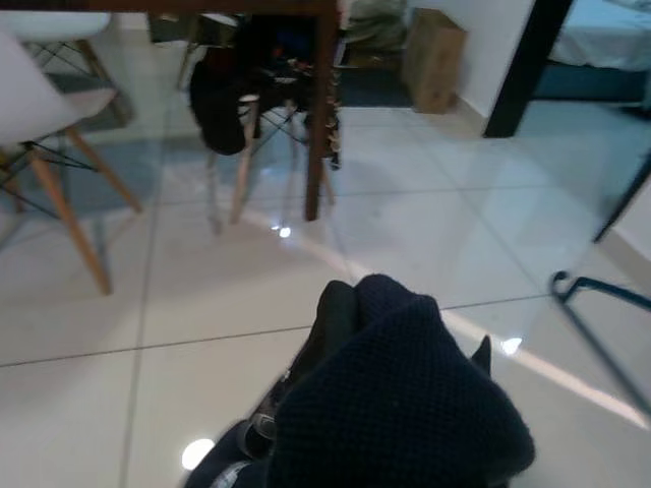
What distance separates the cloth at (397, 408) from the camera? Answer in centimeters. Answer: Roughly 7.2 centimeters from the viewpoint.
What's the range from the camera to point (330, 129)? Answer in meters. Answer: Close to 1.132 meters.
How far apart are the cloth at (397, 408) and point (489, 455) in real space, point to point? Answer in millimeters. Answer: ~19 millimeters
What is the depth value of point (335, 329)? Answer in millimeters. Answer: 97 millimeters from the camera.
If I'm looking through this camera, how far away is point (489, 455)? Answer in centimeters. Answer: I'd say 7.3 centimeters.
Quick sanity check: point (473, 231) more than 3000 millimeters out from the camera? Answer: Nope.
